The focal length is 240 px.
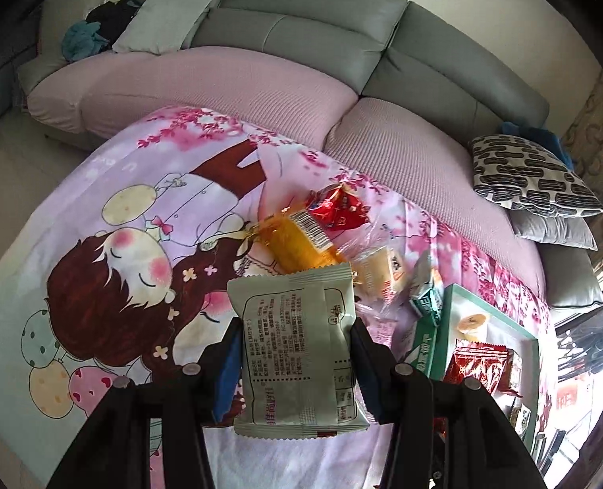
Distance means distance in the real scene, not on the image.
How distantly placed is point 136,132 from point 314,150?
29.2 cm

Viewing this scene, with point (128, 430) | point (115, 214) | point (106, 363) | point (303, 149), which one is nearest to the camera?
point (128, 430)

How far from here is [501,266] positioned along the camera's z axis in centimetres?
38.4

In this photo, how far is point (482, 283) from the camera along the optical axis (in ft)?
1.075

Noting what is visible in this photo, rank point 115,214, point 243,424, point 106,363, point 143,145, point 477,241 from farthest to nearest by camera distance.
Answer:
point 477,241
point 143,145
point 115,214
point 106,363
point 243,424

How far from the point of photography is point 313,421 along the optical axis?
0.279 feet

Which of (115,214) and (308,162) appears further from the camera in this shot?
(308,162)

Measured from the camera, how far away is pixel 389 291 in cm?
22.7

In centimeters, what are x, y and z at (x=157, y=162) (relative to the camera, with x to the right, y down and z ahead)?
(-18.5, -11.1, 26.5)

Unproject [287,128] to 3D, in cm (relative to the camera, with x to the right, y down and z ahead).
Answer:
(-2.5, -22.3, 43.0)

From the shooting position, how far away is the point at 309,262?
0.695 ft

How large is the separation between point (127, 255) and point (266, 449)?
0.216 meters

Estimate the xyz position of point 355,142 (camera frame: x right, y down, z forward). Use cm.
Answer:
(11.1, -21.1, 46.0)

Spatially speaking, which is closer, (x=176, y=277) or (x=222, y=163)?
(x=176, y=277)

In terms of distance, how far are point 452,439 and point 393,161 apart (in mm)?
476

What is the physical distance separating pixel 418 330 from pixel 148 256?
26.9cm

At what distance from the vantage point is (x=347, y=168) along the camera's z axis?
38.2cm

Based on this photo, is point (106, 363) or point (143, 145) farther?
point (143, 145)

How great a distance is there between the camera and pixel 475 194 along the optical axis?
465 millimetres

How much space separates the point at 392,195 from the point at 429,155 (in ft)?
0.807

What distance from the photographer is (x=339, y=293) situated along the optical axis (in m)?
0.109

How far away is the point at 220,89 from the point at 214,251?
434mm

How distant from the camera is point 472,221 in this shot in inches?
16.47
